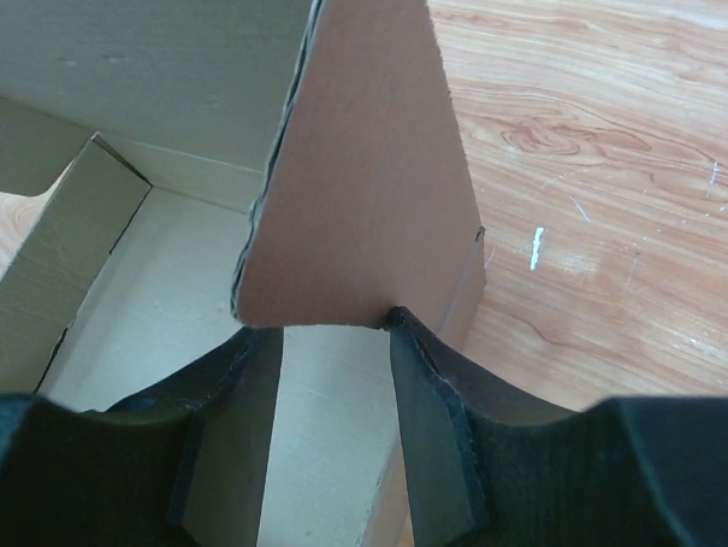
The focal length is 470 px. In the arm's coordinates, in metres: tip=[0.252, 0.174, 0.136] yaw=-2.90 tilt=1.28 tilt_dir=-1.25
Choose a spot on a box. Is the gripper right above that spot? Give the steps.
Box: pixel (154, 86)
Spot straight below the gripper: (382, 375)
Gap right in the picture ≈ -0.054 m
Gap up in the picture ≈ 0.081 m
Picture right, in the arm's axes = (cos(yaw), sin(yaw)) = (cos(-2.90), sin(-2.90)) = (-0.971, -0.239)
Picture up, in the arm's axes = (-sin(yaw), cos(yaw)) = (0.239, -0.971)
Move = gap right * picture right + gap up * picture up = -0.054 * (-0.971, -0.239) + 0.081 * (0.239, -0.971) = (0.072, -0.066) m
Target = tip + move = (0.252, 0.174) + (0.072, -0.066) = (0.324, 0.108) m
Distance to move = sqrt(0.072^2 + (-0.066)^2) = 0.098 m
Lined up (within 0.02 m)? 0.098 >= 0.02, so no
